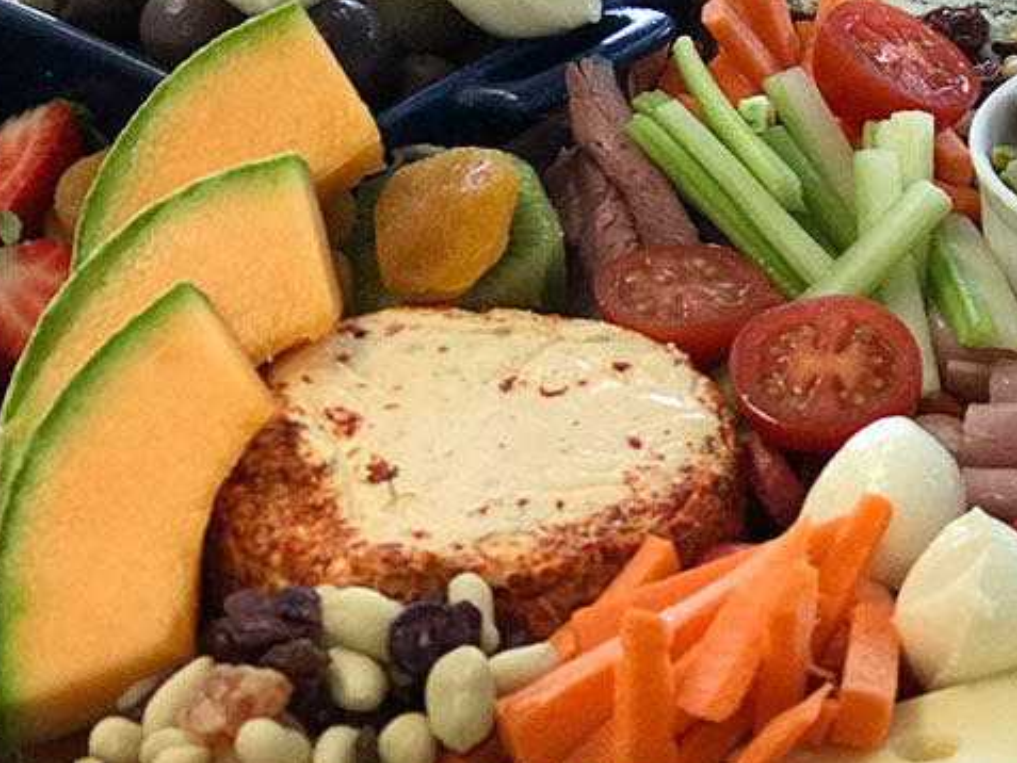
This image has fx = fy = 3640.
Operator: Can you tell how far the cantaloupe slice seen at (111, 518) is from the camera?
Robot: 56.5 cm
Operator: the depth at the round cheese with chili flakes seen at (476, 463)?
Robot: 59.2 cm
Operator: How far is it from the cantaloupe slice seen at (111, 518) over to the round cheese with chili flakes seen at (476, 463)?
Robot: 6.1 cm
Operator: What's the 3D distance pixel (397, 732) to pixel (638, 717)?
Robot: 3.6 cm
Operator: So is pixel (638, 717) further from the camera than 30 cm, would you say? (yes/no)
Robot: yes
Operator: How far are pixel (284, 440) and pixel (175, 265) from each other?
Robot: 3.5 cm
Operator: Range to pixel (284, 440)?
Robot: 58.9 cm
